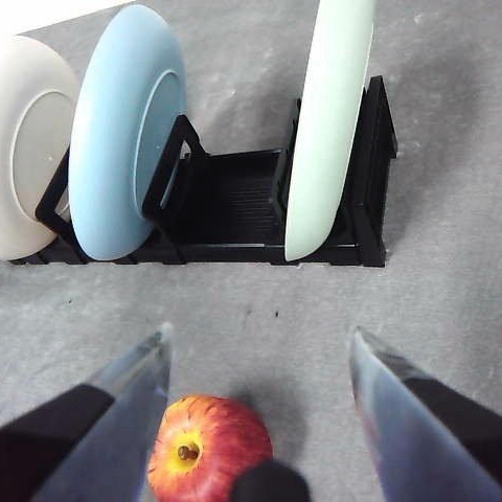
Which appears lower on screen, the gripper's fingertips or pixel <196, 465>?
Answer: Pixel <196, 465> is lower in the image.
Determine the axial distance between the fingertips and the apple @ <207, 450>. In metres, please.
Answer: 0.09 metres more.
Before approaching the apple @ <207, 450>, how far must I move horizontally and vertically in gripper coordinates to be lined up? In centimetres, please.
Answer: The gripper should go 3 centimetres left and 13 centimetres down.
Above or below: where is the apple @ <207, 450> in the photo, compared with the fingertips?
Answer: In the photo, the apple @ <207, 450> is below the fingertips.
